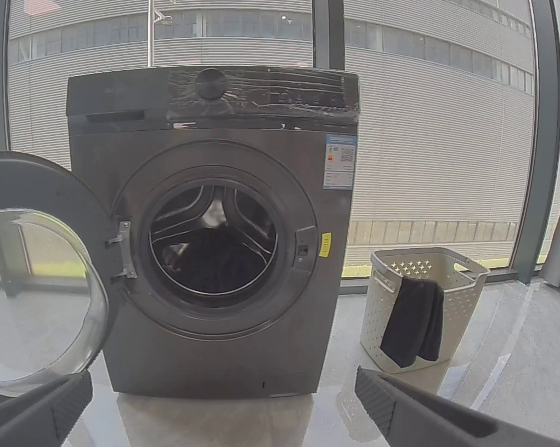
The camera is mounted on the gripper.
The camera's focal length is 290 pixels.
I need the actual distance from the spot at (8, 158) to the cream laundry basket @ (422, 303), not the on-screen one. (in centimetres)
Estimated: 95.7 centimetres.
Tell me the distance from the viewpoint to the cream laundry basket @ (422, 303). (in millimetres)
Roughly 751 millimetres.
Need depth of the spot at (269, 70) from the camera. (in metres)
I'd estimate 0.506 metres.
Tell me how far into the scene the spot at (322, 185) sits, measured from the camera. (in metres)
The depth is 0.584 metres.
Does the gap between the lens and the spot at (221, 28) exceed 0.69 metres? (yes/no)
Yes.
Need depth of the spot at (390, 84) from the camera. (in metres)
1.190 metres or so.
